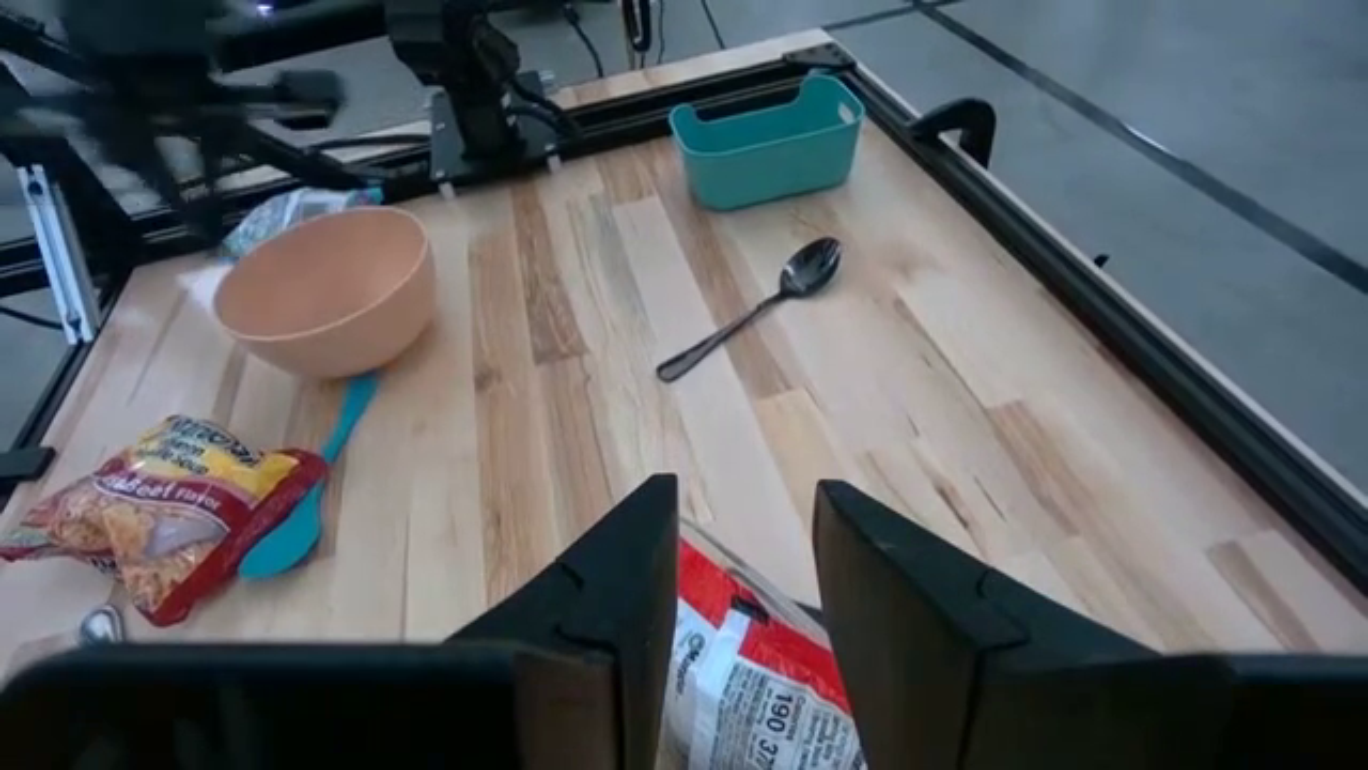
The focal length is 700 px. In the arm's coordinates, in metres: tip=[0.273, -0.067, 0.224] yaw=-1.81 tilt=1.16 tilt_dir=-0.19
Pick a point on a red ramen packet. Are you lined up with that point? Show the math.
Red ramen packet: pixel (187, 495)
Spot straight below the gripper: below the picture
Offset right in the picture: about -0.315 m
Offset up in the picture: about 0.168 m
Picture right, in the arm's axes = (cos(yaw), sin(yaw)) = (cos(-1.81), sin(-1.81)) = (-0.237, -0.972)
Picture up, in the arm's axes = (-sin(yaw), cos(yaw)) = (0.972, -0.237)
Move = offset right * picture right + offset up * picture up = -0.315 * (-0.237, -0.972) + 0.168 * (0.972, -0.237) = (0.238, 0.266) m
Goal = tip + move = (0.273, -0.067) + (0.238, 0.266) = (0.511, 0.199) m
Length of the move = sqrt(0.238^2 + 0.266^2) = 0.357 m
Lined up (within 0.02 m)? 0.357 >= 0.02, so no
